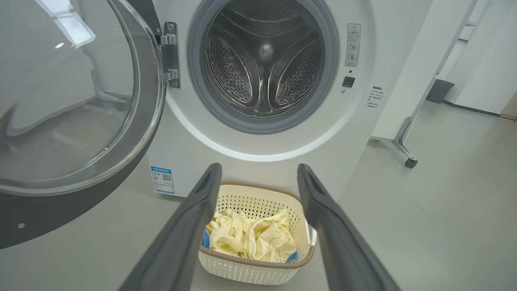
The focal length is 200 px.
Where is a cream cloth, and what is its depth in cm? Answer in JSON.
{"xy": [244, 237], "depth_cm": 53.1}
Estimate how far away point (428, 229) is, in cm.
72.4
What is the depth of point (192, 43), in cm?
42.9
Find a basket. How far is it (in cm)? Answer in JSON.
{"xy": [259, 200], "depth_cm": 61.2}
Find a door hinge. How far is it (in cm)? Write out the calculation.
Location: (167, 39)
Endpoints: (167, 21), (170, 86)
Size in the image = sqrt((170 - 167)^2 + (86 - 21)^2) = 65 px
Actual size ≈ 13.9 cm
Depth = focal length * actual size / size in the image = 200 * 13.9 / 65 = 42.8 cm
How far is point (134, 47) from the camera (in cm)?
29.1
